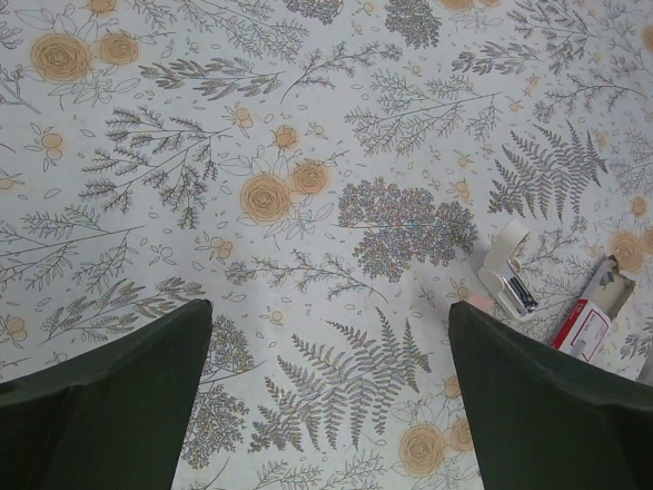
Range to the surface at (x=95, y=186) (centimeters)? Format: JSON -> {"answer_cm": 32}
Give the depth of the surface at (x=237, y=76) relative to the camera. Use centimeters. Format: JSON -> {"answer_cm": 36}
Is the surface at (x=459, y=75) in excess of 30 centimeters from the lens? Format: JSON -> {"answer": true}
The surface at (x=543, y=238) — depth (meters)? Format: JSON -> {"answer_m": 0.41}
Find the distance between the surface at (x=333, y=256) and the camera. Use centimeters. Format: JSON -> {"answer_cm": 35}
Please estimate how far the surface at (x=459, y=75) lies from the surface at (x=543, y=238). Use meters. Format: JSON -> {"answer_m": 0.18}
